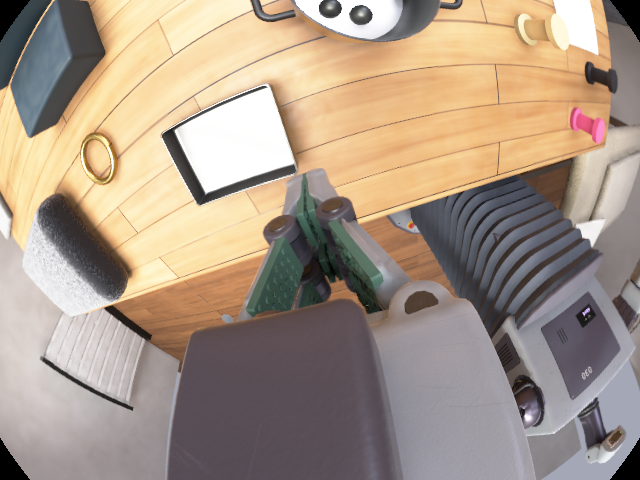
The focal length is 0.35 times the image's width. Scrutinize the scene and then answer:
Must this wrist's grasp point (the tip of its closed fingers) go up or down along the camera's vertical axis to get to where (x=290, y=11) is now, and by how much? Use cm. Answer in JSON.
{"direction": "up", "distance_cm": 22.6}

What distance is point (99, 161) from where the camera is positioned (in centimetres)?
28.0

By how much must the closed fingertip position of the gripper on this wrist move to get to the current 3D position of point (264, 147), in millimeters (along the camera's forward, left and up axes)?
(189, 86, 131)

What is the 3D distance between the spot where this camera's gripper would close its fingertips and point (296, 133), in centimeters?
23.8

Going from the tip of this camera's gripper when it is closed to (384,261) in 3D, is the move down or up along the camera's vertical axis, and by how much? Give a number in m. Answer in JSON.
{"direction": "down", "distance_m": 0.019}

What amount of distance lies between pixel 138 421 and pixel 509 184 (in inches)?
158.41

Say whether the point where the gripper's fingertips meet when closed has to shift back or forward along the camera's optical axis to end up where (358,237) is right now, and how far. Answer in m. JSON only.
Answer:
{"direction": "back", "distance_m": 0.061}

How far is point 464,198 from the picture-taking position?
530mm

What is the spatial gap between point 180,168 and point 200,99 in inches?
4.42

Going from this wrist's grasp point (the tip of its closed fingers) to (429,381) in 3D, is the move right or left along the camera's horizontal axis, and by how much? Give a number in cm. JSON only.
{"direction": "right", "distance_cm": 2.0}

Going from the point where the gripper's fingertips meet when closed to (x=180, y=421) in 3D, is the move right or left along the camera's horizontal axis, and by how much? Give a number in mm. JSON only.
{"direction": "left", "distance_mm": 20}

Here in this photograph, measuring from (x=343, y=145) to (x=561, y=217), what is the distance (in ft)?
1.912

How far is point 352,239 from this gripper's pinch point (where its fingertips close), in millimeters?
64

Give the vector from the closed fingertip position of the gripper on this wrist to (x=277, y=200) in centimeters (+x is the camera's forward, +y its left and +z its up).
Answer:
(25.6, 7.5, 5.7)

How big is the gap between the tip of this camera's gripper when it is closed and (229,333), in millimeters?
109

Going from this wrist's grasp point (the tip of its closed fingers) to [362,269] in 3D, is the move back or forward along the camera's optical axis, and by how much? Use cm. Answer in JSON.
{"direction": "back", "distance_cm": 7.1}

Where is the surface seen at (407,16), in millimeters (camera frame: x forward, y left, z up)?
(182, -118, 301)

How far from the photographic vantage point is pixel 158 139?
0.944ft

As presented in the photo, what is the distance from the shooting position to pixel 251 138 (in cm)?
31.2

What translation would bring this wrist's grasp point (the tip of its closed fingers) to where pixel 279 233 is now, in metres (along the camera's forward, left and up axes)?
(-0.045, 0.016, -0.010)
